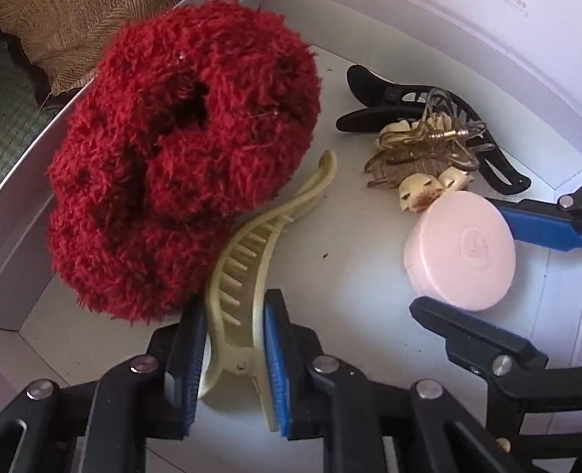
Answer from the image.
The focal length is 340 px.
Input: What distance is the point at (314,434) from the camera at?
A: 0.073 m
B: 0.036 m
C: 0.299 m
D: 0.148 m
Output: A
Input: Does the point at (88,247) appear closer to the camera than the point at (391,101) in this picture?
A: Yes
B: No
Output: A
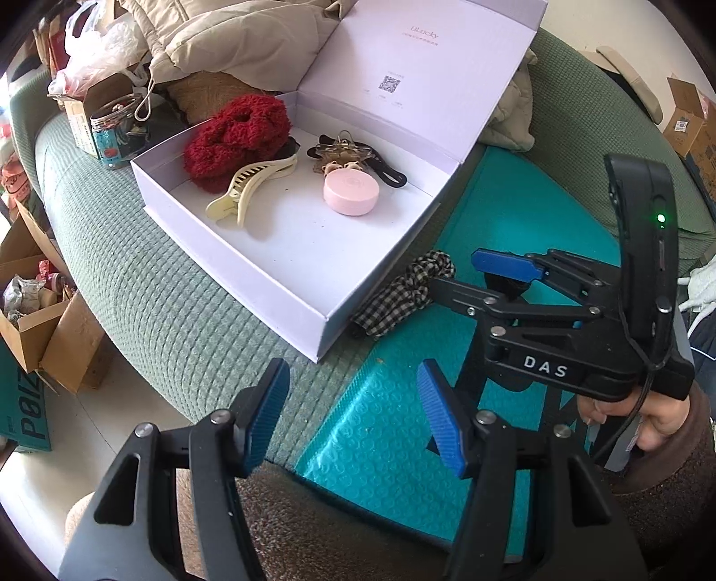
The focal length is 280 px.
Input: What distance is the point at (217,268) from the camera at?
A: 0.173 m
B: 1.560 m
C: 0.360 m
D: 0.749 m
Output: A
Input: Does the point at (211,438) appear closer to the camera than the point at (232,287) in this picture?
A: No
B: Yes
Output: B
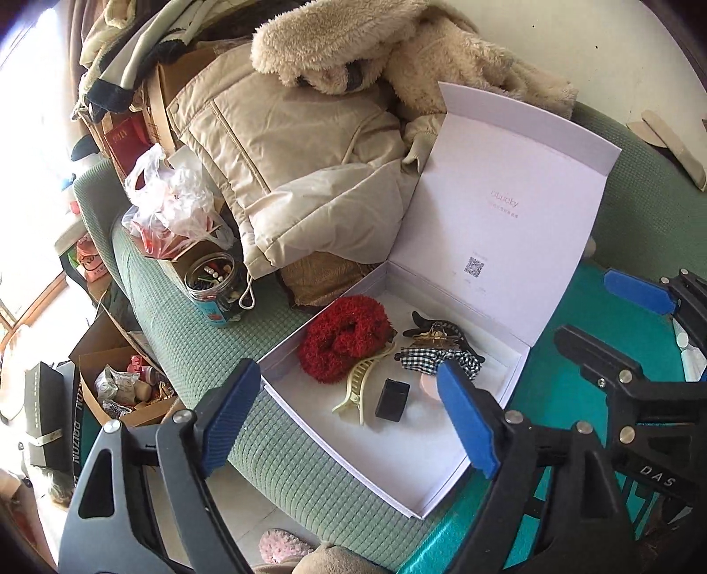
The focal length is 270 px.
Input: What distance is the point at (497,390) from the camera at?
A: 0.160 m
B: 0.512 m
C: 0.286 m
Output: C
